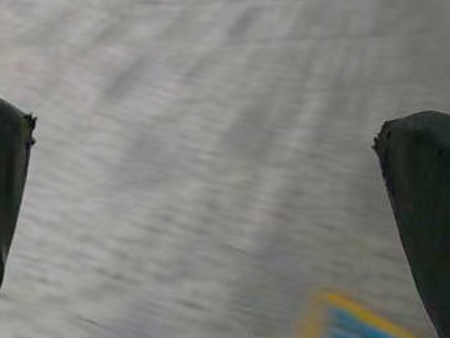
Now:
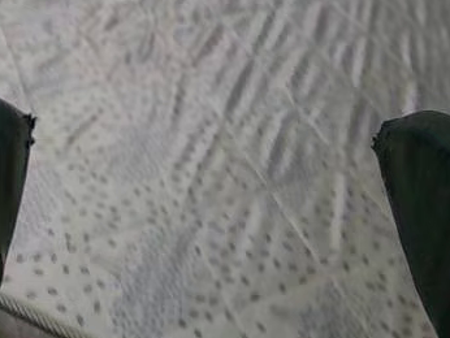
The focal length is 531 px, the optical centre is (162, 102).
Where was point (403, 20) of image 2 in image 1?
[338, 27]
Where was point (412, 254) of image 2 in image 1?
on the gripper
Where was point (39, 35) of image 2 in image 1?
out of view
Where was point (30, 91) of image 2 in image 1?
out of view
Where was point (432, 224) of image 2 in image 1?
on the gripper
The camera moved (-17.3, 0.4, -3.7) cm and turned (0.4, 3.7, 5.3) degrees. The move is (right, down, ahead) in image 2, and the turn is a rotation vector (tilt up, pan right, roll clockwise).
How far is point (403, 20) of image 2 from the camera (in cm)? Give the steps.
Match in image 1: (338, 27)
Lens distortion: small
Without the rotation = (338, 27) rotated by (-0.4, -3.7, -5.3) degrees = (293, 18)
Parallax in x = 293 - 403 = -110 px
Pixels from centre = 293 - 162 = 131 px
Depth = (focal length * move right - pixels from centre * move ahead) / parallax = (531 * (-17.3) - 131 * (-3.7)) / (-110) = (-9186.3 - (-484.7)) / (-110) = -8701.6 / (-110) = 79.1 cm
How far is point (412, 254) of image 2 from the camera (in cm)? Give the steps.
Match in image 1: it moves with the camera, so can't triangulate
Estimated depth: about 9.3 cm
